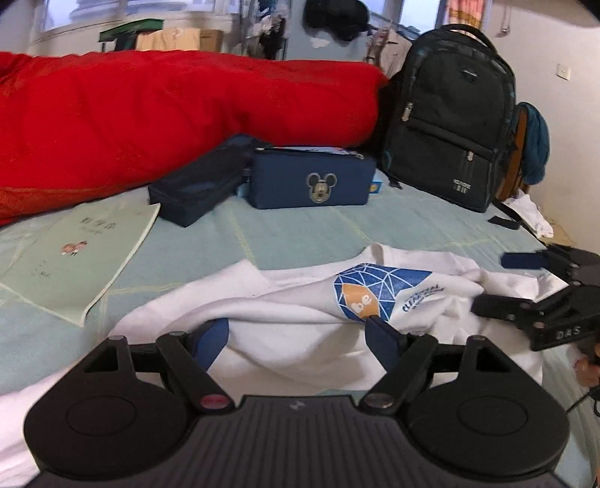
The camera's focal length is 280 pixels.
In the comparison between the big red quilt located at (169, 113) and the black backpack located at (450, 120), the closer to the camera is the big red quilt.
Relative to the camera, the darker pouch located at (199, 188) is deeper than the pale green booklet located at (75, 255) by 10 centimeters.
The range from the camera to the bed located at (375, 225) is 40 centimeters.
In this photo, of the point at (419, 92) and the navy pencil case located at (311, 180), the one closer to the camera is the navy pencil case located at (311, 180).
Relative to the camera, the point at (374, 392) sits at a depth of 6 centimeters.
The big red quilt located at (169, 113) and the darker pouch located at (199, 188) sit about 16 centimeters from each other.
